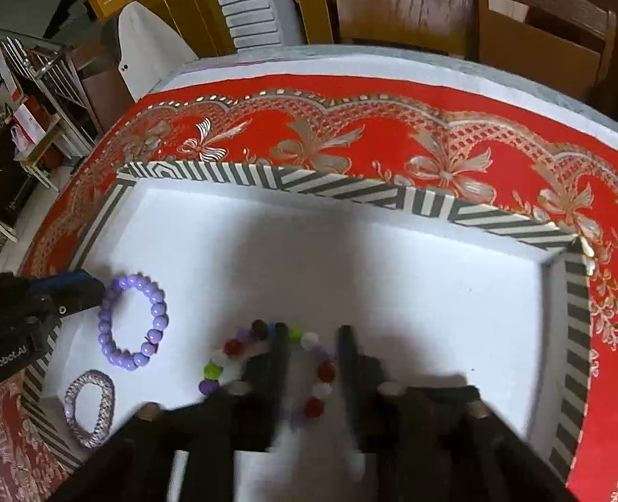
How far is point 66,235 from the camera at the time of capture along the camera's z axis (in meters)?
0.241

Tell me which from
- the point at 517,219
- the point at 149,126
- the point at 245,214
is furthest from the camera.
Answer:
the point at 149,126

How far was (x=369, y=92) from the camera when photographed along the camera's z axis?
0.250m

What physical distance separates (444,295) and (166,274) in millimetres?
176

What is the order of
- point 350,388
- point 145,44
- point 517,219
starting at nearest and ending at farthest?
point 350,388, point 517,219, point 145,44

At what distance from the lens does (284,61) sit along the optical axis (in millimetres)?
319

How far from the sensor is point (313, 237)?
0.576 ft

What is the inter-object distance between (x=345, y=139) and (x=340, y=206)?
8.1 cm

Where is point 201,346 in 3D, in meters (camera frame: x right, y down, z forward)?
(-0.063, 0.055, 0.154)

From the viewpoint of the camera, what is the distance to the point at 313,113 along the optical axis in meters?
0.245

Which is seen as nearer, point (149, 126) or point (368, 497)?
point (368, 497)

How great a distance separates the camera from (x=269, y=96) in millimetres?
274

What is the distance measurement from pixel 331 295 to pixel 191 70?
434 millimetres

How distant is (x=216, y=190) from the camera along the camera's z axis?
20.1cm

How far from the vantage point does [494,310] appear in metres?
0.135

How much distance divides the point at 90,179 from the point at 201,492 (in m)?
0.380

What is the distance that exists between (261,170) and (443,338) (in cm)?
14.0

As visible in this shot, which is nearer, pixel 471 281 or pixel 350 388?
pixel 350 388

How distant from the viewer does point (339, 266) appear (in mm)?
164

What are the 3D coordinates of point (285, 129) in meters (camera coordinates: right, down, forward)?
(-0.021, -0.107, 0.240)

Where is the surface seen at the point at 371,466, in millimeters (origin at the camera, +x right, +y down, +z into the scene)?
(30, 104, 109)

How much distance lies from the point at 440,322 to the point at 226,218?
0.151m

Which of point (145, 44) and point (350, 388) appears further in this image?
point (145, 44)
